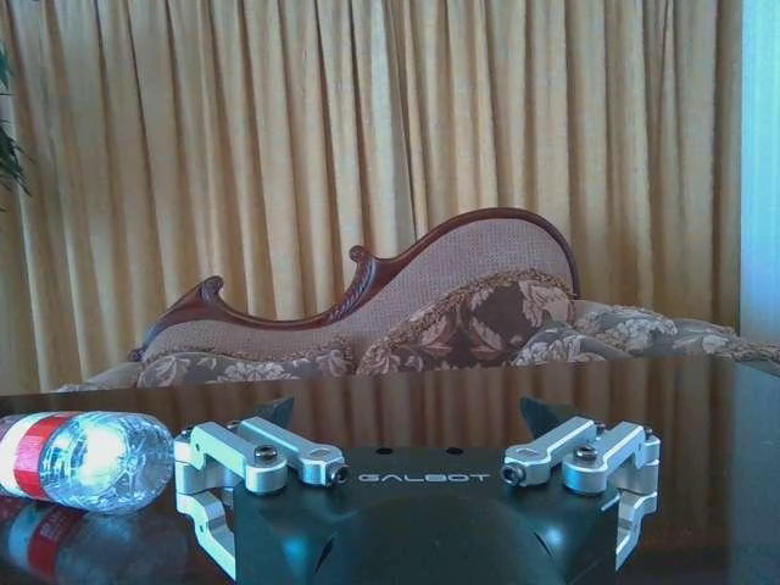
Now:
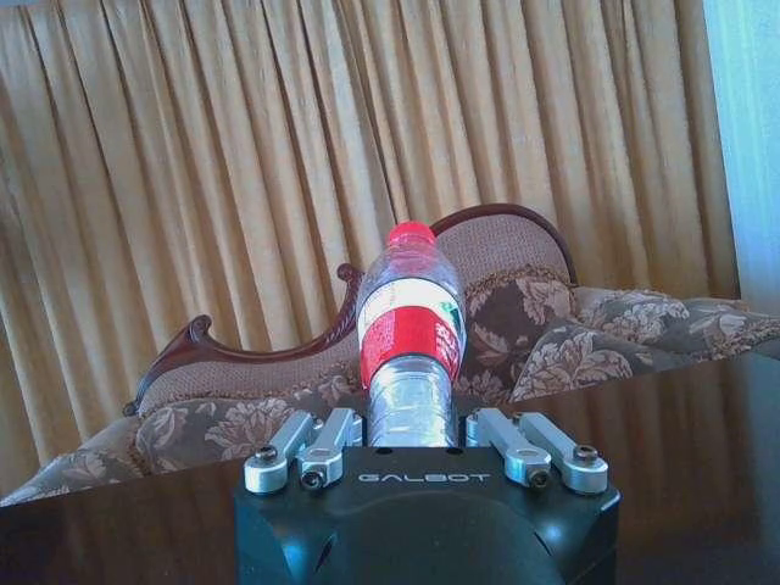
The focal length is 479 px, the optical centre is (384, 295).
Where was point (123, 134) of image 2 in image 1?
[164, 94]
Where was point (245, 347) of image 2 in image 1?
[252, 313]
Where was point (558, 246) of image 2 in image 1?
[566, 257]
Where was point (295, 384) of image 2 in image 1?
[294, 352]
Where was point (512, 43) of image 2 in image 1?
[551, 56]
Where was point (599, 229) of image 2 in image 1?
[610, 249]
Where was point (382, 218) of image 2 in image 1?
[400, 209]
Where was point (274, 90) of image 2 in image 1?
[314, 72]
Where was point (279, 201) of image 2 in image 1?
[304, 179]
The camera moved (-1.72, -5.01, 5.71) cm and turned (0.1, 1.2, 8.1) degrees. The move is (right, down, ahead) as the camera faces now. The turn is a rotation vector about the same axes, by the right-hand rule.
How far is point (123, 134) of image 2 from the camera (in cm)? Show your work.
In image 1: (164, 94)
Lens distortion: small
With the camera's turn undone = (164, 94) rotated by (-0.1, -1.2, -8.1) degrees = (125, 127)
Shift in y = 127 - 134 = -7 px, too small to triangulate
Estimated depth ≈ 212.0 cm
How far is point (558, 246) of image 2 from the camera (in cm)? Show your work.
In image 1: (566, 257)
Lens distortion: small
With the camera's turn undone = (566, 257) rotated by (-0.1, -1.2, -8.1) degrees = (548, 234)
Shift in y = 234 - 246 = -12 px
Pixels from centre = 234 - 295 = -61 px
Depth = (focal length · move down - pixels from centre · move ahead) / shift = (479 · (-5.01) - (-61) · 5.71) / (-12) = (-2399.79 - (-348.31)) / (-12) = -2051.48 / (-12) = 171.0 cm
